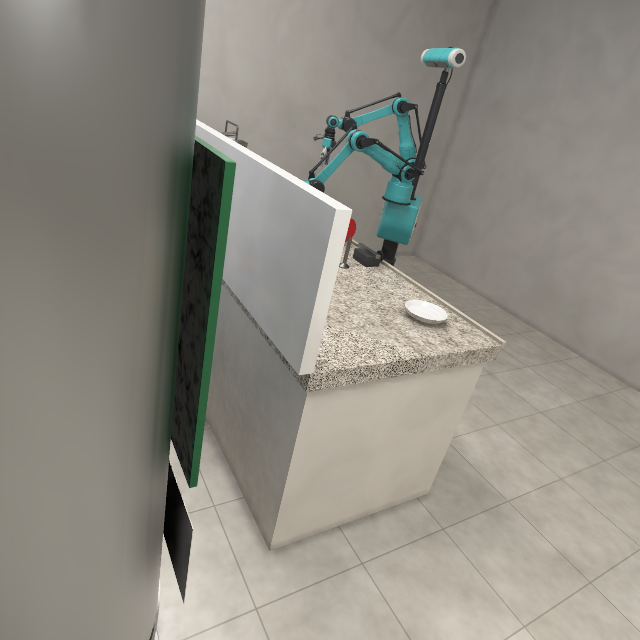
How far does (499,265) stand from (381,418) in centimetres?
348.7

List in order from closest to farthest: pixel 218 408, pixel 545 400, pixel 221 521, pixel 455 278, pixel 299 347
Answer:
1. pixel 299 347
2. pixel 221 521
3. pixel 218 408
4. pixel 545 400
5. pixel 455 278

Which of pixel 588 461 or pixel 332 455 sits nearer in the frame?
pixel 332 455

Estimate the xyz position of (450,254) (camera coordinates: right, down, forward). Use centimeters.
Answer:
(147.5, -74.0, 520.6)

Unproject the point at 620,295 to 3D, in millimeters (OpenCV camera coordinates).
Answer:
(2428, -198, 3722)

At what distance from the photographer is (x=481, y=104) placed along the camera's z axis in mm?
4724

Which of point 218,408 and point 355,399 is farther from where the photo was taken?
point 218,408

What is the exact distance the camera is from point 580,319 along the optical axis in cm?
400.9

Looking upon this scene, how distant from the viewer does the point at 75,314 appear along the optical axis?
1.730 feet

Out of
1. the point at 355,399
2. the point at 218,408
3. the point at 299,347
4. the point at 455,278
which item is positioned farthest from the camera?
the point at 455,278

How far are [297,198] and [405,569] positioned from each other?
1490 millimetres

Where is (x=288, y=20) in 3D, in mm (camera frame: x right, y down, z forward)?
(-252, -2400, 3692)

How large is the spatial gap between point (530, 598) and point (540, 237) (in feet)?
10.852

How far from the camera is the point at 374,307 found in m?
1.904

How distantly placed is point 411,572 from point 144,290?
66.59 inches

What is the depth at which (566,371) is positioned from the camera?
12.173 ft

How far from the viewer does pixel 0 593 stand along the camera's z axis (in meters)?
0.618

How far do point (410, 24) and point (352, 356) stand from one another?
396.8cm

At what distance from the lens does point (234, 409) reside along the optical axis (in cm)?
199.5

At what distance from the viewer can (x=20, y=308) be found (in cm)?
47.1

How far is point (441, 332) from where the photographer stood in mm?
1823

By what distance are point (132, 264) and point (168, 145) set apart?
0.158m
